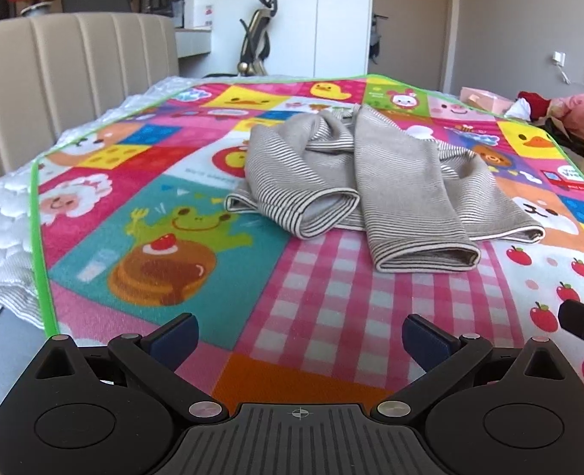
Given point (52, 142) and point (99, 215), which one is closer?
point (99, 215)

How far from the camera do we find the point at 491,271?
0.773 feet

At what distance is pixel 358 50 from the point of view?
1.982m

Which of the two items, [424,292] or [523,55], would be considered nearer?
[424,292]

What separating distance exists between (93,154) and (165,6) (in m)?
2.019

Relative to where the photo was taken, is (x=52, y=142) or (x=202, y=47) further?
(x=202, y=47)

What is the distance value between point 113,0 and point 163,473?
1994 mm

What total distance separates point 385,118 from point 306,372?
414mm

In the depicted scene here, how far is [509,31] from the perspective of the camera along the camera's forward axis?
147.6 centimetres

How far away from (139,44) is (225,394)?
46.60 inches

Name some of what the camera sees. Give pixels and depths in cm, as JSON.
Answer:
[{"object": "striped shirt", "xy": [366, 174], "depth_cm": 34.8}]

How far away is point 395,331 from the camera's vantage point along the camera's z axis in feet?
0.623

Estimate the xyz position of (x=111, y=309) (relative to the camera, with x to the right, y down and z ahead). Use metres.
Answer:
(-0.128, 0.050, 0.197)

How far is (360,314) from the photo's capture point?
0.666 feet

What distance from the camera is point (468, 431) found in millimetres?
47

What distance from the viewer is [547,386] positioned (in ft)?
0.174

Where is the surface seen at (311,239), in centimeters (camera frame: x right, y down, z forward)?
(1.7, 0.2, 26.9)

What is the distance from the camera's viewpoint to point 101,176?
37.0cm
